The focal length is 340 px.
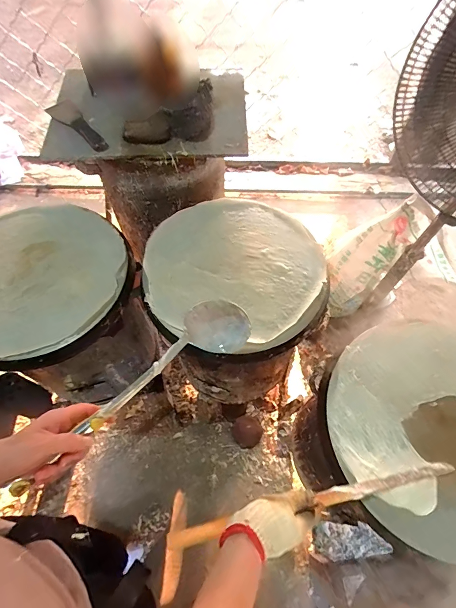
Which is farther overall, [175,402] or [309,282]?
[175,402]

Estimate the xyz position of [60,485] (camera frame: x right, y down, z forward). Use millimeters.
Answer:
(-630, 683, 1285)

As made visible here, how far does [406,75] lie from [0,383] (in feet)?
4.074

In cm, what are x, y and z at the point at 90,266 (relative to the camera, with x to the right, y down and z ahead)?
(-30.9, -8.4, 76.6)

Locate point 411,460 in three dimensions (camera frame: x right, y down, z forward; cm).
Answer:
(30.5, 26.0, 56.7)

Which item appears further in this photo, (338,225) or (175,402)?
(338,225)

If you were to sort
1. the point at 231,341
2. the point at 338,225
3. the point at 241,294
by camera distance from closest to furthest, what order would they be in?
1. the point at 231,341
2. the point at 241,294
3. the point at 338,225

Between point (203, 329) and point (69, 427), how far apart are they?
21.3cm

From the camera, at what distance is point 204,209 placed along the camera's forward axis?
0.815 m

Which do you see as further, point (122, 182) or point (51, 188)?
point (51, 188)

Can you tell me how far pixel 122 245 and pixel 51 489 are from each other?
1039mm

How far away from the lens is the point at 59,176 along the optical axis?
2.271 m

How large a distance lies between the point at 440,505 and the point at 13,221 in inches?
40.03

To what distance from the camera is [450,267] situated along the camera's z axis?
3.630 feet

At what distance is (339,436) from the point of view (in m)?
0.587

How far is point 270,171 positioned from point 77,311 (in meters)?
1.948

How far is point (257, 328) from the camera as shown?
669 millimetres

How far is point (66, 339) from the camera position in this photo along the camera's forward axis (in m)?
0.651

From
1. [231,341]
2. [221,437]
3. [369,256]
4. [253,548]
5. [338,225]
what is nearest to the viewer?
[253,548]

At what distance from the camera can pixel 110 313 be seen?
0.687 m

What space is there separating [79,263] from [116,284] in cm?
10.8

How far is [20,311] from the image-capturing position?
68.1cm

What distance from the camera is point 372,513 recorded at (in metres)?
0.539
